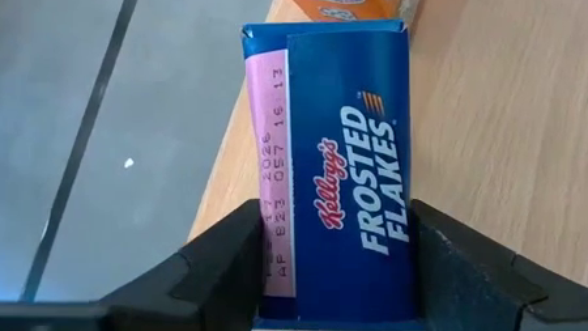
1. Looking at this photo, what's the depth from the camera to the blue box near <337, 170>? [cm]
9.2 cm
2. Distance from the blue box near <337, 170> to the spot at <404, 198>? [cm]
1.6 cm
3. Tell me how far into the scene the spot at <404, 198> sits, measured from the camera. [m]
0.091 m
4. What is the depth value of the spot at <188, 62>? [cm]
155.8 cm
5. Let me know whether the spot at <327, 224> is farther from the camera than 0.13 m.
no
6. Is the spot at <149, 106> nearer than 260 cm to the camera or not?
yes
